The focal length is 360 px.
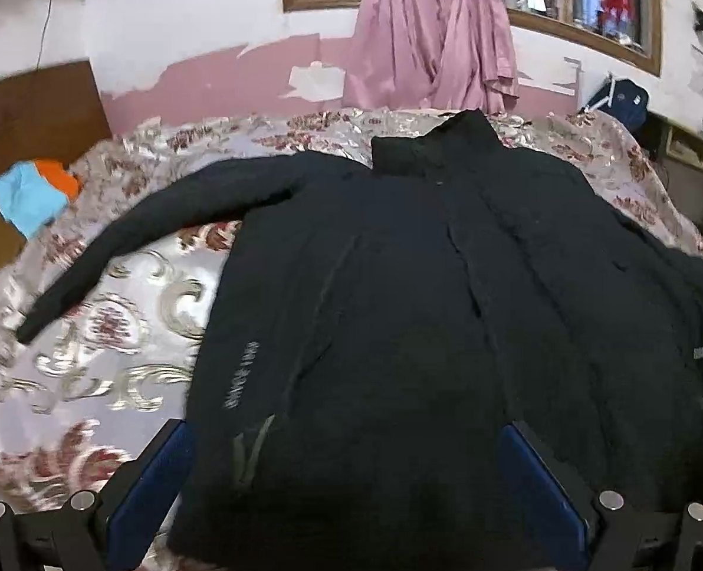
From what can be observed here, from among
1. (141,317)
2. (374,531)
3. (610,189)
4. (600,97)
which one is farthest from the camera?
(600,97)

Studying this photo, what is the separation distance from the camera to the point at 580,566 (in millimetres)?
48

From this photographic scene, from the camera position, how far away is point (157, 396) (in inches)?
10.05

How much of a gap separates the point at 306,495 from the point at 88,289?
32.8 cm

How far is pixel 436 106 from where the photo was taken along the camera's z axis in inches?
50.29

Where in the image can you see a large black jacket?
(441,322)

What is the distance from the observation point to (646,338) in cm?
21.3

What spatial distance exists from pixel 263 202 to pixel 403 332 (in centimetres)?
25.3

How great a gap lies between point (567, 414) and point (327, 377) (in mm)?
150

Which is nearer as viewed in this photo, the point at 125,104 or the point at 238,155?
the point at 238,155

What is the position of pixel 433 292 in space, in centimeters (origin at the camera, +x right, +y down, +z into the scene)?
(6.5, 0.5, 28.4)

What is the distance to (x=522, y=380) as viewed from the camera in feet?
0.66

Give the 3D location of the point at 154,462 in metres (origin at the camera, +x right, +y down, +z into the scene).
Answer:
(-0.051, 0.044, 0.076)

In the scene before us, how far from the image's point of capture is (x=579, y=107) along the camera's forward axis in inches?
49.86

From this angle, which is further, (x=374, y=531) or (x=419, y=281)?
(x=419, y=281)

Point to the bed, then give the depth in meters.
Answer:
(75,381), 0.236 meters

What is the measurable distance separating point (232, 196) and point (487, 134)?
1.480 feet

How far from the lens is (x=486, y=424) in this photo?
18.8cm

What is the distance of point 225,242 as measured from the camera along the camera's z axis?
1.226ft
